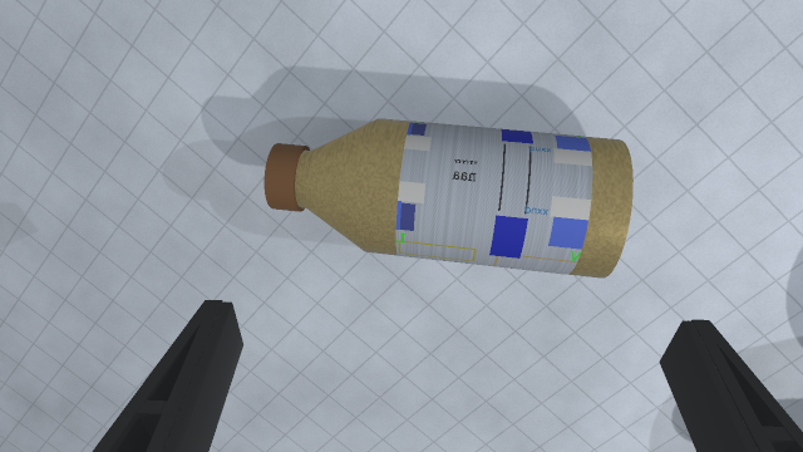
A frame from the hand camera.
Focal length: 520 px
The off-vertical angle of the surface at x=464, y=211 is 85°.
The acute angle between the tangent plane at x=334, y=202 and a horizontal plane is 31°.
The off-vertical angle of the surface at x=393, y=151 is 44°.
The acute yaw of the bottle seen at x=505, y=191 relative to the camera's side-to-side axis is 4°.
